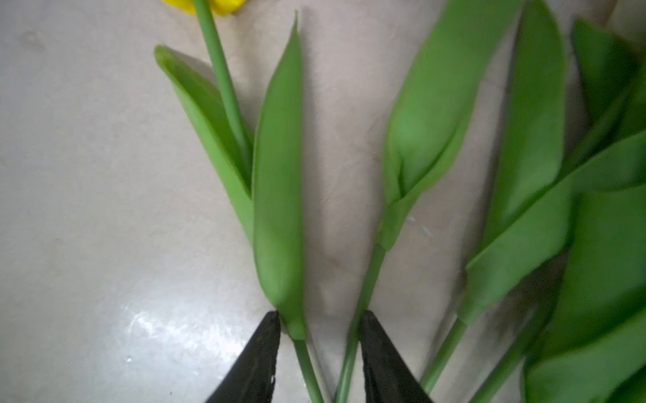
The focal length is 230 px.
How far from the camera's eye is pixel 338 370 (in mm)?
103

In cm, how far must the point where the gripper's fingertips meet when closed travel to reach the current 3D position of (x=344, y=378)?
2.9

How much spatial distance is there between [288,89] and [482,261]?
95mm

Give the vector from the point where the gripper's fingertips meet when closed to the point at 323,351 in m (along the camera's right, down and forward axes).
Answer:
(0.003, 0.014, 0.008)

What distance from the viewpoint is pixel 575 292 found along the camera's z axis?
7.7 centimetres

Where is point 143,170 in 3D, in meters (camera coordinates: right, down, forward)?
(-0.071, -0.011, 0.092)

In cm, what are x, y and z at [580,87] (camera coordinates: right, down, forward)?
(10.6, -4.2, 9.2)

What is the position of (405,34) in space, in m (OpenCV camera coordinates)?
(0.034, -0.061, 0.090)

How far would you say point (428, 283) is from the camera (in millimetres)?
100

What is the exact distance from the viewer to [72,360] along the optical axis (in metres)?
0.100

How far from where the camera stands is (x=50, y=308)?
9.7 cm

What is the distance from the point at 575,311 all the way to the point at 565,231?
0.083 feet

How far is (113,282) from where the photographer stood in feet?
0.317

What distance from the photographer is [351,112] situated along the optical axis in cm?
9.1

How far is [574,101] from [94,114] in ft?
0.631

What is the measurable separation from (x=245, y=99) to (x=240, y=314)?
0.279ft

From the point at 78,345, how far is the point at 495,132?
197 millimetres

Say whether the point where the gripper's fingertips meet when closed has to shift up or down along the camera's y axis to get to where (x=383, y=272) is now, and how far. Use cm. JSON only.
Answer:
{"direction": "up", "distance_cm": 2.0}

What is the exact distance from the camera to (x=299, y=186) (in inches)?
3.32

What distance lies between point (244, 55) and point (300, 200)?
0.188 ft

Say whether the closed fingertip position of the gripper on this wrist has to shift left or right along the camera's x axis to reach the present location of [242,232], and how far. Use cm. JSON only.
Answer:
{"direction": "left", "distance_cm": 3.1}

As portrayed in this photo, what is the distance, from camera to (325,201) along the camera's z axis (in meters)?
0.095
